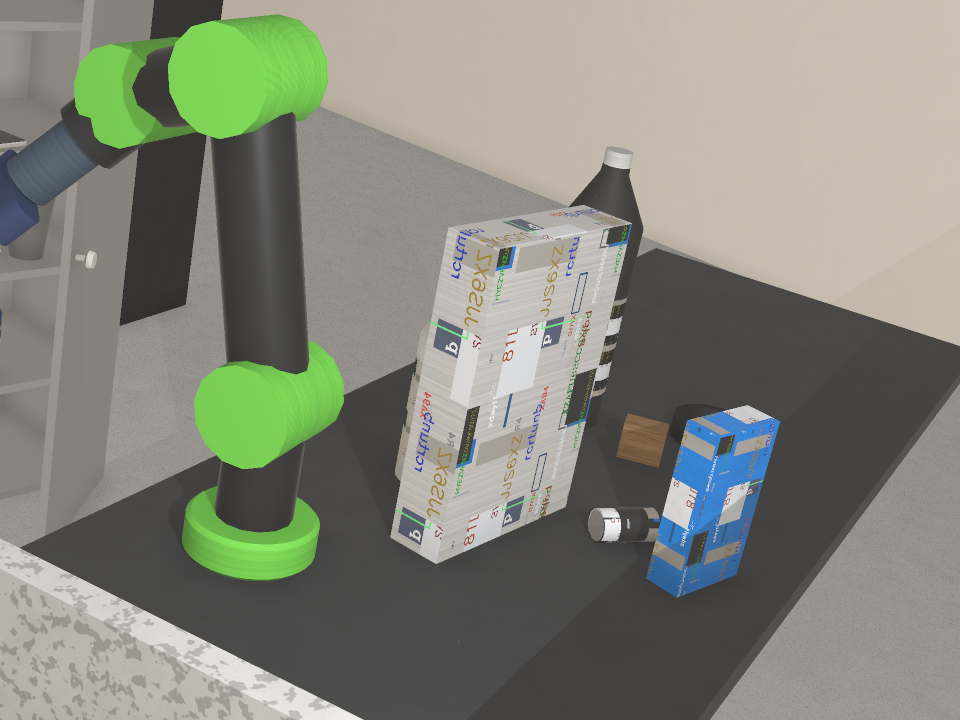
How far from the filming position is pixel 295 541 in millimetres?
1222

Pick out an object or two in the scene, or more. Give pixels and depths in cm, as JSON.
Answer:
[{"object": "box", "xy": [711, 499], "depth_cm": 130.0}, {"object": "block", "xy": [642, 440], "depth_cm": 158.4}]

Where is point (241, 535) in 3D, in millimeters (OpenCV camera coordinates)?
(-197, 145, 1213)

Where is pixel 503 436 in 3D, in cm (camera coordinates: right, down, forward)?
(2.1, 6.8, 131.0)

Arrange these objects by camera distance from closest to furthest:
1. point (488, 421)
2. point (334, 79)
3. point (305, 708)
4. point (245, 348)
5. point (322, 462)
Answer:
point (305, 708), point (245, 348), point (488, 421), point (322, 462), point (334, 79)

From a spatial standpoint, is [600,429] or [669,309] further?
[669,309]

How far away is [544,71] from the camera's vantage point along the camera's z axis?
5147 millimetres

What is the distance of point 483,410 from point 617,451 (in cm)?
36.3

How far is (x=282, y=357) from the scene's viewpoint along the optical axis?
1.175m

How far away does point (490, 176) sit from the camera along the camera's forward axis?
5.363 metres

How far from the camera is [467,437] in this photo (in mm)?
1263

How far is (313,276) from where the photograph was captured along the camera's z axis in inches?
155.64

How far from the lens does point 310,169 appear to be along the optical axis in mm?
4978

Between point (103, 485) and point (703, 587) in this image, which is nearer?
point (703, 587)

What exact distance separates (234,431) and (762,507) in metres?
0.623

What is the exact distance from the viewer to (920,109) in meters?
4.273

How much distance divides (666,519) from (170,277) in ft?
7.747

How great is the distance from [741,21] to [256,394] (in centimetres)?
375.4
